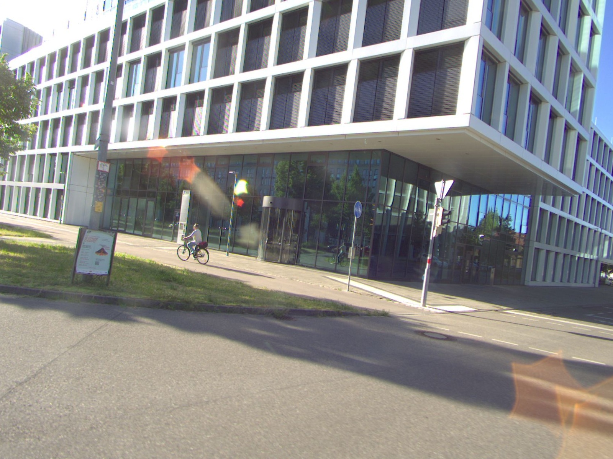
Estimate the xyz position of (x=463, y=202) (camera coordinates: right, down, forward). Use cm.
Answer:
(3028, -494, 7436)

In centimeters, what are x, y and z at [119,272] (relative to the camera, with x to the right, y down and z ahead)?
(-520, 115, 1027)

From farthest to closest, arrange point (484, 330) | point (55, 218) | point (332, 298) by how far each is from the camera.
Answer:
point (55, 218) > point (332, 298) > point (484, 330)

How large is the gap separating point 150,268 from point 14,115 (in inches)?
487

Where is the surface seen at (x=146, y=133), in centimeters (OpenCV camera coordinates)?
(-1196, -688, 2801)

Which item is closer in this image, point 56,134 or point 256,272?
point 256,272

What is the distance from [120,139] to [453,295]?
89.0 ft

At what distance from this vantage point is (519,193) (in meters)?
27.0

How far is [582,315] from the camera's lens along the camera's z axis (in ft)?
56.2

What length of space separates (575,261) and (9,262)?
4982 cm

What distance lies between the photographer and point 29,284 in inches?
273

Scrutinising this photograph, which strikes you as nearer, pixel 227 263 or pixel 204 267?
pixel 204 267

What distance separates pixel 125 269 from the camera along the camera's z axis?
10772 millimetres

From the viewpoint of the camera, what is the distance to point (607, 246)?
5351cm

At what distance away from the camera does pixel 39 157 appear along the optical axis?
130ft

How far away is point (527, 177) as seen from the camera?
21673 millimetres

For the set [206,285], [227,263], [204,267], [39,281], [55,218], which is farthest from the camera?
[55,218]

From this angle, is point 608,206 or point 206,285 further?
point 608,206

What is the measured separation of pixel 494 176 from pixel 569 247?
2521 cm

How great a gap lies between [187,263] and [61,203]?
2665cm

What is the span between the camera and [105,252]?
7546mm

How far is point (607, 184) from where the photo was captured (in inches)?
1967

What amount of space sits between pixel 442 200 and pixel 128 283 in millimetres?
10001
